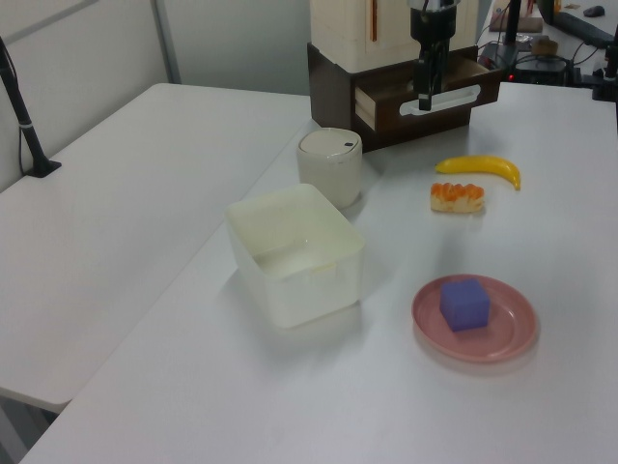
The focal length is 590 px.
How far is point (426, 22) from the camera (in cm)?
96.7
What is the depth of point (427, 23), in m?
0.964
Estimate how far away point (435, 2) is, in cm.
93.2
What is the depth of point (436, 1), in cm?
93.1
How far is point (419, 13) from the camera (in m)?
0.978
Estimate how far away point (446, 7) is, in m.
0.939
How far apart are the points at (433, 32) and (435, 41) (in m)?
0.015
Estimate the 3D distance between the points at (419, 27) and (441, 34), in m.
0.038
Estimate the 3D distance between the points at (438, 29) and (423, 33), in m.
0.026
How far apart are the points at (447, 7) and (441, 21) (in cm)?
2.5
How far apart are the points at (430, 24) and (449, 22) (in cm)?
3.3
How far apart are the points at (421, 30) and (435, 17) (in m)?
0.032
